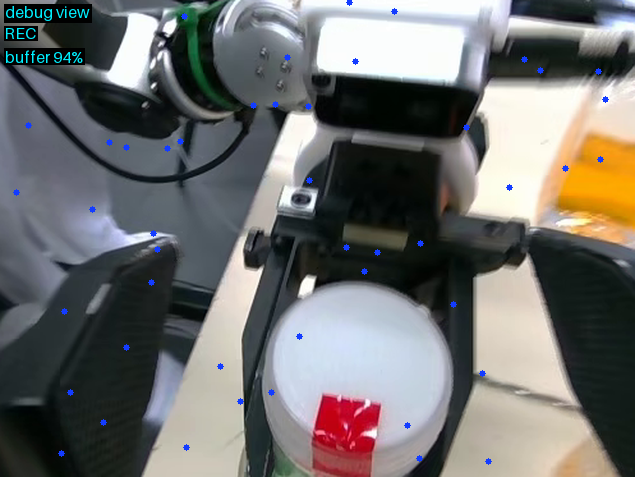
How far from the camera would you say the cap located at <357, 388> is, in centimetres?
About 9.9 centimeters.
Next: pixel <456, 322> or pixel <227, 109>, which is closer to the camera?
Pixel <456, 322>.
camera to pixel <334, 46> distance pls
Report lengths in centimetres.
About 10.9 centimeters.
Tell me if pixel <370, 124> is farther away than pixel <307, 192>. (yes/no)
No.
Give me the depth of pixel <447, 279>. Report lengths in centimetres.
About 14.4 centimeters.
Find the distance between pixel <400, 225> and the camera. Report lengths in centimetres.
About 13.8 centimeters.
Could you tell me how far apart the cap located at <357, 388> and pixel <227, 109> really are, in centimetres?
About 24.1 centimeters.
